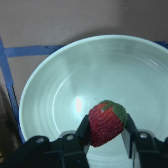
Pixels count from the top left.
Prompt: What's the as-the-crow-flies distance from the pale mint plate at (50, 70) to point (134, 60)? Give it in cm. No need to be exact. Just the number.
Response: 9

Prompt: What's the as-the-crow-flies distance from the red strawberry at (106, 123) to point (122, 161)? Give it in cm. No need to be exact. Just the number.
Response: 12

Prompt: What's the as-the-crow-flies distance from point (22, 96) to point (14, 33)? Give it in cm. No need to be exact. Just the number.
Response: 7

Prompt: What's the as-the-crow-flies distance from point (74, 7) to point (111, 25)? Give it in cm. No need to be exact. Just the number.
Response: 4

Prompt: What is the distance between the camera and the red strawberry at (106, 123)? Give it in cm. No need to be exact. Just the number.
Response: 13

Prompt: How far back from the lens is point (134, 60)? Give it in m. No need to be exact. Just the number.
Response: 0.17

